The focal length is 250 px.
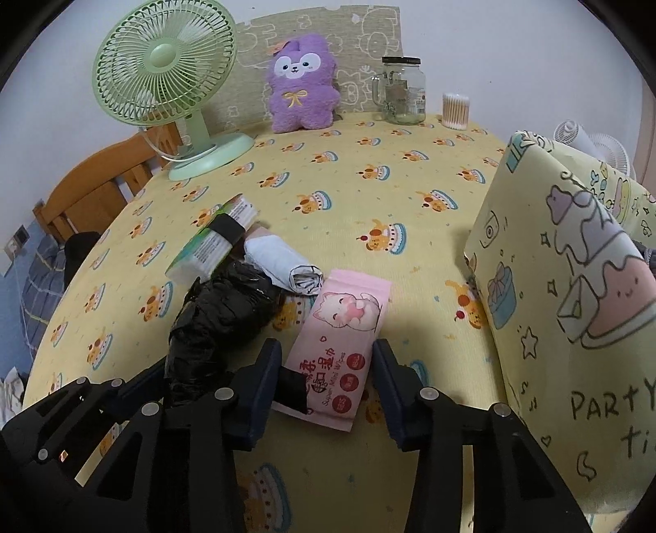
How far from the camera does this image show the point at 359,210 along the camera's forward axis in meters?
0.217

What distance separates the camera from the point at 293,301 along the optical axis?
0.524 ft

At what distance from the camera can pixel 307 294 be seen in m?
0.155

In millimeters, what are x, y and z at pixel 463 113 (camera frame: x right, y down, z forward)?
(269, -332, 359)

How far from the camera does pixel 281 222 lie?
220 millimetres

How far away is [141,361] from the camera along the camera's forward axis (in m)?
0.141

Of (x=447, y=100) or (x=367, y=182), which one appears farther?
(x=447, y=100)

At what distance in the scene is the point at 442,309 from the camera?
0.467ft

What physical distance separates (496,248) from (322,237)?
0.424 feet

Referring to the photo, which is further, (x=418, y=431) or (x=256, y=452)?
(x=256, y=452)

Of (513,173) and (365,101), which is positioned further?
(365,101)

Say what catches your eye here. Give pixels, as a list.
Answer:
- yellow patterned fabric box [574,295]

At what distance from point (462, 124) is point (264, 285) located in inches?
19.73

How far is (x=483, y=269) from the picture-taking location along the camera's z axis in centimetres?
12.6

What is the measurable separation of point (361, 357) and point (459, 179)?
23.7 cm

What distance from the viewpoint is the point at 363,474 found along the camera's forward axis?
9.0 centimetres

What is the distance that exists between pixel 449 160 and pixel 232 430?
350mm

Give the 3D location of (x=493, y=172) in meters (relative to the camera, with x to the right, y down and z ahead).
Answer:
(0.216, -0.142, 0.251)
